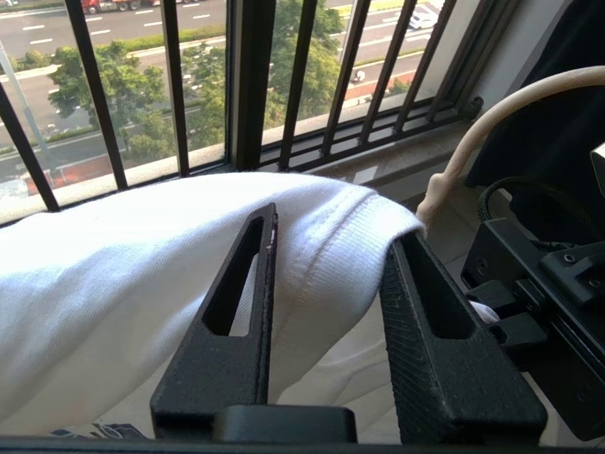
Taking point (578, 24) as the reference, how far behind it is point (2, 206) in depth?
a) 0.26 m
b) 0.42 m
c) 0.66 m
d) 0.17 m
a
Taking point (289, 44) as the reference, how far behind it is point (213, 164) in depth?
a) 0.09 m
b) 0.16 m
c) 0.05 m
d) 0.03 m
b
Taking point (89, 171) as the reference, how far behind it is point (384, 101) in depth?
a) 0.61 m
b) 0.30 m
b
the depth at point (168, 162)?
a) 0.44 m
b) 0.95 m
b
